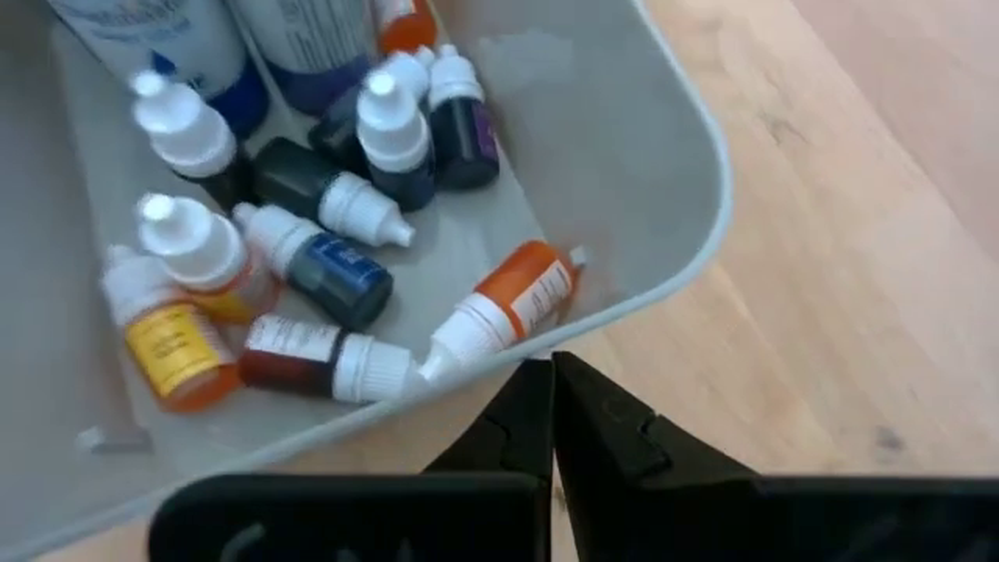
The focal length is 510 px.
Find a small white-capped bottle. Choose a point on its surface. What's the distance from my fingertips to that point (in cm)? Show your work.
Where the fingertips would meet: pixel (551, 370), depth ≈ 10.9 cm
Small white-capped bottle: pixel (189, 234), depth ≈ 10.6 cm
Forward = object depth − fingertip depth = 10.6 − 10.9 = -0.3 cm
Right of the fingertips ≈ -7.6 cm
Down from the fingertips ≈ -2.9 cm
Straight-line distance = √(forward² + right² + down²) = √((-0.3)² + (-7.6)² + (-2.9)²) = 8.1 cm
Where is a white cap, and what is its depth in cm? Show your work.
Pixel: (192, 139)
Edges: (154, 149), (201, 99)
Size in pixels = √((201 − 154)² + (149 − 99)²) = 69 px
Actual size ≈ 1.7 cm
Distance from the camera = focal length × actual size ÷ size in pixels = 510 × 1.7 ÷ 69 = 12.6 cm
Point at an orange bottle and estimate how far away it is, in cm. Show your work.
Pixel: (519, 295)
Edges: (429, 380), (561, 254)
Size in pixels = √((561 − 429)² + (380 − 254)²) = 182 px
Actual size ≈ 4.8 cm
Distance from the camera = focal length × actual size ÷ size in pixels = 510 × 4.8 ÷ 182 = 13.5 cm
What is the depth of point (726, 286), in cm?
16.4
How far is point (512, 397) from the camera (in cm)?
8.2
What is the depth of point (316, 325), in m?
0.127
